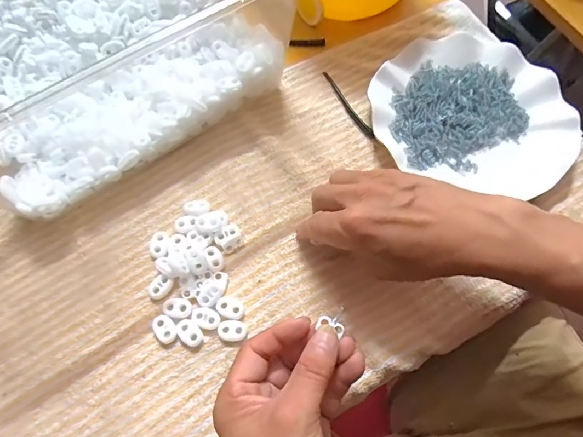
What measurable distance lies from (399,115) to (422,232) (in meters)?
0.16

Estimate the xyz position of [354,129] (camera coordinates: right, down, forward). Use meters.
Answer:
(0.061, -0.086, 0.398)

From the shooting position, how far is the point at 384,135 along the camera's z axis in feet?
1.22

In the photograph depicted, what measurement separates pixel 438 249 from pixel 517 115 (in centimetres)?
21.1

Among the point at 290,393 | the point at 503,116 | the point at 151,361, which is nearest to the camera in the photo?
the point at 290,393

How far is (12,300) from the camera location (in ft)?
1.07

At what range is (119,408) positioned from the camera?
0.30 m

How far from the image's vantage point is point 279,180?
373 millimetres

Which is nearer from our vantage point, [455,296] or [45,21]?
[455,296]

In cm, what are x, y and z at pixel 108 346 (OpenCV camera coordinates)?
(-14.1, 9.8, 31.6)

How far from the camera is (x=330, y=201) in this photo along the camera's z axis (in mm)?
308

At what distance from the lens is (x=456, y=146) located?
15.03 inches

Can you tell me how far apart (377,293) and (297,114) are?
18.9 centimetres

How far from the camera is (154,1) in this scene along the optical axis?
15.83 inches

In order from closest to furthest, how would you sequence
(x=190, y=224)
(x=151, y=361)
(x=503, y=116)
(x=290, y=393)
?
(x=290, y=393) → (x=151, y=361) → (x=190, y=224) → (x=503, y=116)

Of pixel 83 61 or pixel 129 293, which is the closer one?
pixel 129 293

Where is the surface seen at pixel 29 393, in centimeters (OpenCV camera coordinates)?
(-19.2, 12.8, 30.2)

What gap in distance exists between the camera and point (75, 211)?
1.163 ft

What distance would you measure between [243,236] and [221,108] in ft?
0.38

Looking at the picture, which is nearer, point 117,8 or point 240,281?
point 240,281

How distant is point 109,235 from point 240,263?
11.6cm

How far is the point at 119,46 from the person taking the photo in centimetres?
39.3

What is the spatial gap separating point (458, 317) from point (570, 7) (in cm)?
39.3
